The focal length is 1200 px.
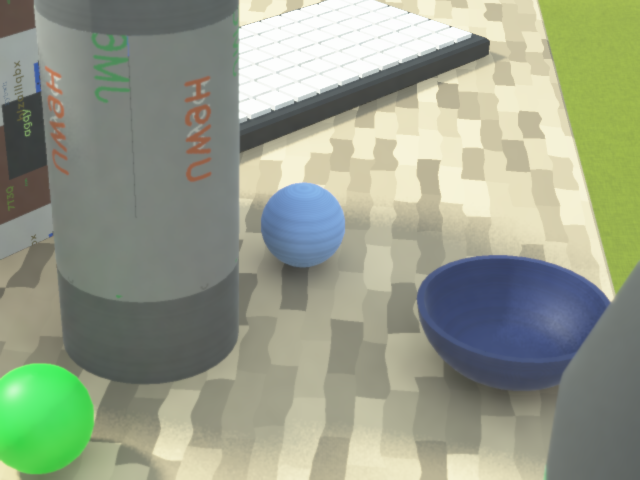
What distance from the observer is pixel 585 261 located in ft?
1.944

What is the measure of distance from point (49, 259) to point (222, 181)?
0.478 ft

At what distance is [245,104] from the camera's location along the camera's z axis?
703mm

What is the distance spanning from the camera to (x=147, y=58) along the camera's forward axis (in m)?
0.424

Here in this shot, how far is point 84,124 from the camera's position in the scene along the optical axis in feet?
1.441

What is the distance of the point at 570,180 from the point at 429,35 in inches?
7.53

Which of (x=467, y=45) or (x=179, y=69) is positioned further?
(x=467, y=45)

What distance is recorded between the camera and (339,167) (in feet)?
2.210

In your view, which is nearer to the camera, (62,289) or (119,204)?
(119,204)

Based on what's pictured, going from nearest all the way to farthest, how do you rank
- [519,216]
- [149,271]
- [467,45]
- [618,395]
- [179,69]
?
[618,395] → [179,69] → [149,271] → [519,216] → [467,45]

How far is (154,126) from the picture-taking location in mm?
437

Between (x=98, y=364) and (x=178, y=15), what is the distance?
154mm

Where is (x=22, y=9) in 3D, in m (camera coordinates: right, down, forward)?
(-0.132, -0.102, 0.532)

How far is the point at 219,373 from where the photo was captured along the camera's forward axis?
501 millimetres

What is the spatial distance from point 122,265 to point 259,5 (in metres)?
0.482

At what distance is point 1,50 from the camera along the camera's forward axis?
53.1 centimetres

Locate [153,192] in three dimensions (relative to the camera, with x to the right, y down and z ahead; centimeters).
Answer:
(-6.2, -1.8, 45.0)
